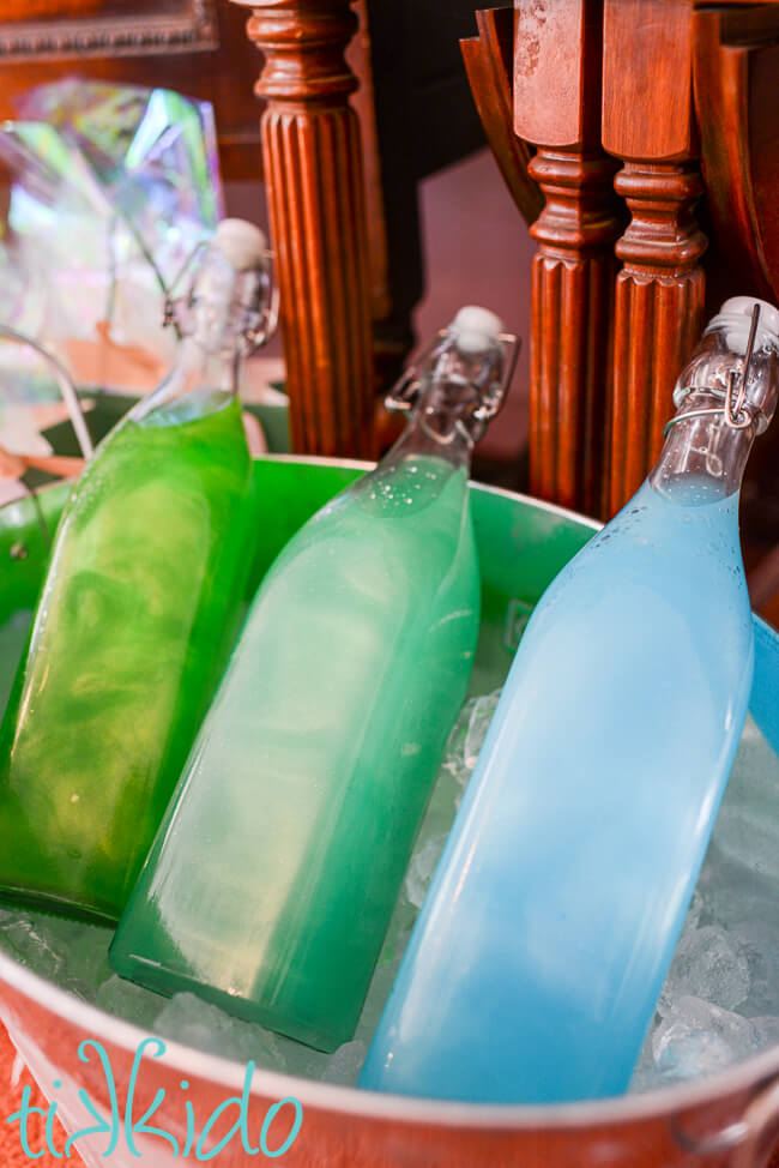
Q: Can you estimate how wide the turquoise glass bottle at (x=326, y=734) actually is?
A: Approx. 0.086 metres
Q: Can you estimate how wide the blue liquid in bottle at (x=581, y=820) actually is?
A: Approx. 0.079 metres
Q: Find the depth of the curved wire handle at (x=732, y=398).
A: Approx. 0.611 metres
Q: Give me the depth of the turquoise glass bottle at (x=326, y=734).
A: Approx. 0.577 metres
Q: Depth estimate for the blue liquid in bottle at (x=581, y=820), please.
A: Approx. 0.516 metres
Q: How long is the turquoise glass bottle at (x=326, y=734), measured along its longest visible side?
A: Approx. 0.277 metres
